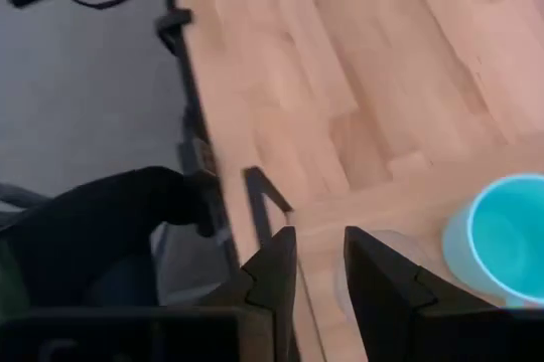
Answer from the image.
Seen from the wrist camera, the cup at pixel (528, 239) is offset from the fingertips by 7.5 in to the right.
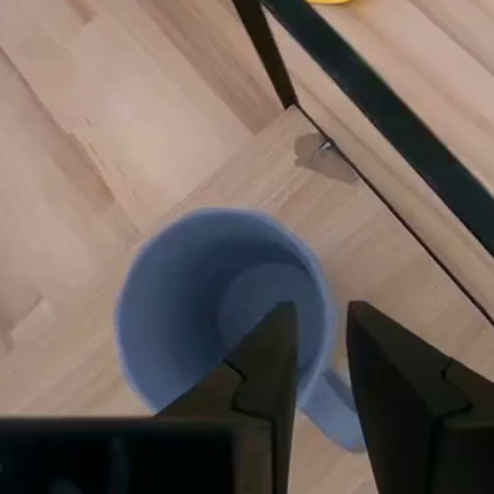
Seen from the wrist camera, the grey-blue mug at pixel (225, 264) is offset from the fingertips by 1.7 in to the left.
